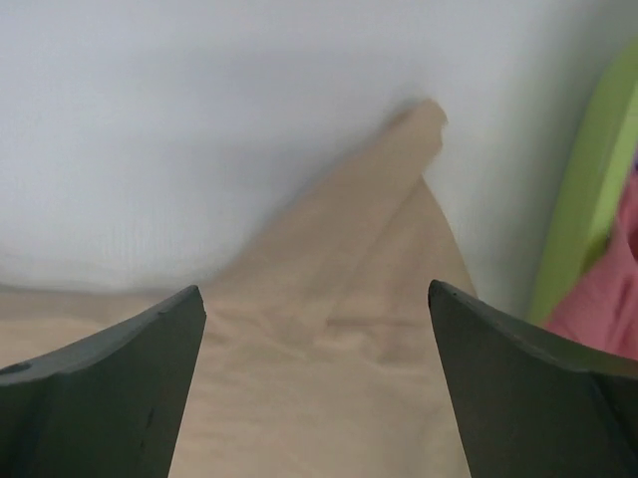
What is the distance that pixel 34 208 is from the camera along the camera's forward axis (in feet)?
0.90

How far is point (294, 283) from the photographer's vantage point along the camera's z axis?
0.27 meters

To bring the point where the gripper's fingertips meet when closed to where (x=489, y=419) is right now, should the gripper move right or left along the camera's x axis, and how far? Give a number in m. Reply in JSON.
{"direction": "right", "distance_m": 0.044}

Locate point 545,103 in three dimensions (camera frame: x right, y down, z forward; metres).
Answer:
(0.150, -0.096, 0.258)

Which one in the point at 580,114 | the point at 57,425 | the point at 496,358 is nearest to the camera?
the point at 57,425

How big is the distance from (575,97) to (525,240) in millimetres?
99

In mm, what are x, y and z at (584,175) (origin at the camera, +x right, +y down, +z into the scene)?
(141, -38, 207)

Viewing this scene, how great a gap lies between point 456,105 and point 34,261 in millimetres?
318

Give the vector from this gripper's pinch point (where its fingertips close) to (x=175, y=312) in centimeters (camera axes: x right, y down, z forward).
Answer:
(-4.3, 0.3, -3.0)

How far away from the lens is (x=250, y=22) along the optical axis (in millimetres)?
260

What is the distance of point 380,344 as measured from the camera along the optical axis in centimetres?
27.5

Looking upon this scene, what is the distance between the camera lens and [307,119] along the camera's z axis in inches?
10.44

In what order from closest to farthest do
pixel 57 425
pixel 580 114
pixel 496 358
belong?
pixel 57 425
pixel 496 358
pixel 580 114

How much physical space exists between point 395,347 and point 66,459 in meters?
0.23

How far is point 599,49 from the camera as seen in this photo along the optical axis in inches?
9.82

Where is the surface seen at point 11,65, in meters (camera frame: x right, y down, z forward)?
(-0.213, -0.124, 0.265)

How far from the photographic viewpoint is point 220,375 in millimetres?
284

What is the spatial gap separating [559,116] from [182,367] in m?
0.27

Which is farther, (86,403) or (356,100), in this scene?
(356,100)

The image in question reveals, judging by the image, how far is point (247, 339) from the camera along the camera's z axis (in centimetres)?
27.9

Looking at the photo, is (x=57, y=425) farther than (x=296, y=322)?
No

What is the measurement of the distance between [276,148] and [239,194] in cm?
4.1

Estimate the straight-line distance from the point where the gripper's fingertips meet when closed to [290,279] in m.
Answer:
0.12

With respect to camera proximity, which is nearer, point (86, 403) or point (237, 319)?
point (86, 403)

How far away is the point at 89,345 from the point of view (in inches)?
3.54

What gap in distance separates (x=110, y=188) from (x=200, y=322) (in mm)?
179

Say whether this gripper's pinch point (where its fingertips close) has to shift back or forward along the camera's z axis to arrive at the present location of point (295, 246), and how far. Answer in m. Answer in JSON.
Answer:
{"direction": "forward", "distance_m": 0.119}
